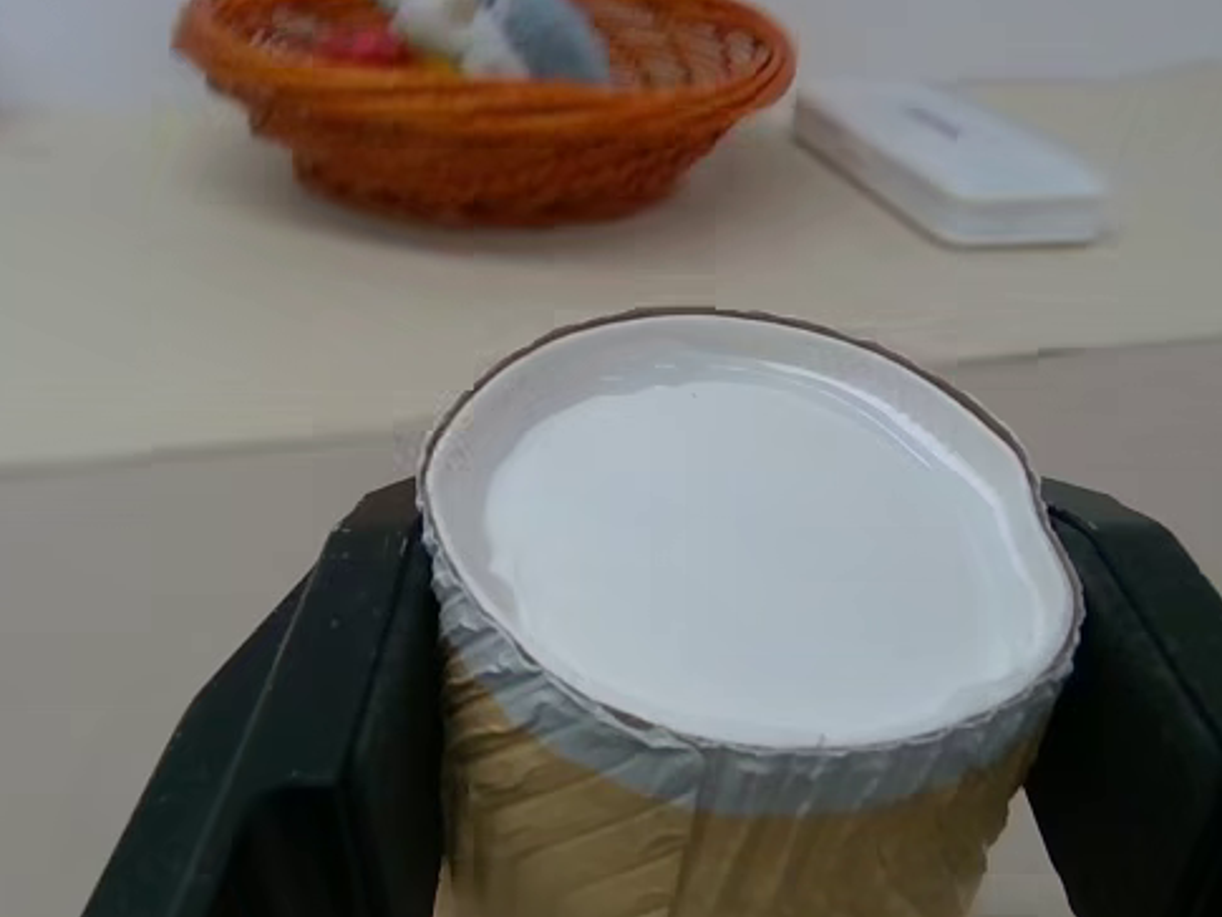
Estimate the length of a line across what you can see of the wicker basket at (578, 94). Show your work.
Physical span: about 23.2 cm
Edge pixels: (228, 94), (779, 94)
Span in the image = 779 - 228 = 551 px
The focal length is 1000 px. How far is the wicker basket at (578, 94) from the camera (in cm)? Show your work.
Depth = focal length * physical span / span in the image = 1000 * 23.2 / 551 = 42.1 cm
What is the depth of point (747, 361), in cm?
10.3
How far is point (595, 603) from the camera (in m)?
0.074
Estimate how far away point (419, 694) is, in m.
0.073
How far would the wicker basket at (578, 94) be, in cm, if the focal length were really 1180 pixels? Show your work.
Depth = focal length * physical span / span in the image = 1180 * 23.2 / 551 = 49.7 cm
